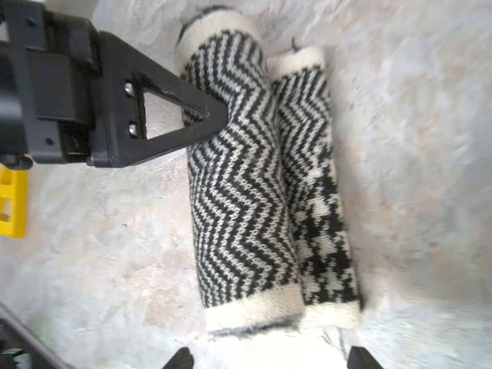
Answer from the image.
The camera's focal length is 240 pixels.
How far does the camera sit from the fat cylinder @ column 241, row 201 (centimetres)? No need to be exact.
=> The camera depth at the fat cylinder @ column 241, row 201 is 17 cm.
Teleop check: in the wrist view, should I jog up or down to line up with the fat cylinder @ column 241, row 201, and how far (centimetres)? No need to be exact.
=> Aligning the fingers with the fat cylinder @ column 241, row 201, as seen in the wrist camera, takes a vertical move of 2 cm up.
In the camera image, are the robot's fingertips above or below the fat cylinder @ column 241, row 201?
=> In the camera image, the robot's fingertips are below the fat cylinder @ column 241, row 201.
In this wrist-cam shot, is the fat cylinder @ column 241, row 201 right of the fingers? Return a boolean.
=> false
